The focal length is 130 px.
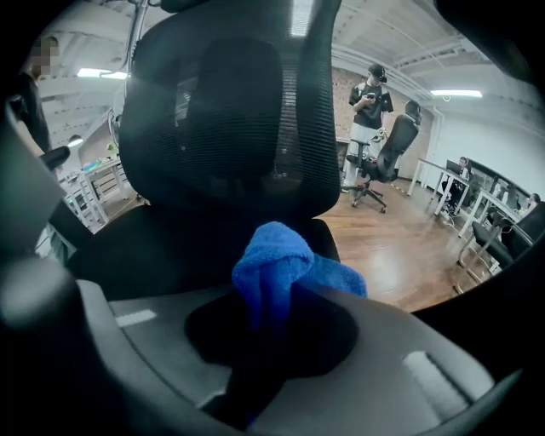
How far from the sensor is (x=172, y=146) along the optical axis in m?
0.168

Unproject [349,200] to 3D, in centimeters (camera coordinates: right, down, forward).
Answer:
(98.3, -19.2, 152.7)

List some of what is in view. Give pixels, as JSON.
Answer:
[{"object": "black mesh backrest", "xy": [222, 111]}, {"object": "wooden floor", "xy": [400, 248]}]

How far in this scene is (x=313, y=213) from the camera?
22.7 cm

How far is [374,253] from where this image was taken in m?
0.813

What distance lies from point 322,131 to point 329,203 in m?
0.112

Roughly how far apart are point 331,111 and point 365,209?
1576mm

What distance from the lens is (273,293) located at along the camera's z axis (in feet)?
0.245

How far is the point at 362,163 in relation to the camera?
4.470ft

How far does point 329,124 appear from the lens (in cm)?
12.7

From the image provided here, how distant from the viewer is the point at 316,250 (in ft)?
0.501

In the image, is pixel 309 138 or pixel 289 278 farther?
pixel 309 138

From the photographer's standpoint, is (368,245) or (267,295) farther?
(368,245)

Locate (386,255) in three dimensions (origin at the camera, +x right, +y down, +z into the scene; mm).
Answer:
(863, 305, 783)

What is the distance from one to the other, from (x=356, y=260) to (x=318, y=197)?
0.849m

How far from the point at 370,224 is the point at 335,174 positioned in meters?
1.280

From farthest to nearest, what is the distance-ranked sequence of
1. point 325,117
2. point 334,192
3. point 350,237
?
1. point 350,237
2. point 334,192
3. point 325,117

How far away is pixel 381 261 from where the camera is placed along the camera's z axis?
742 mm
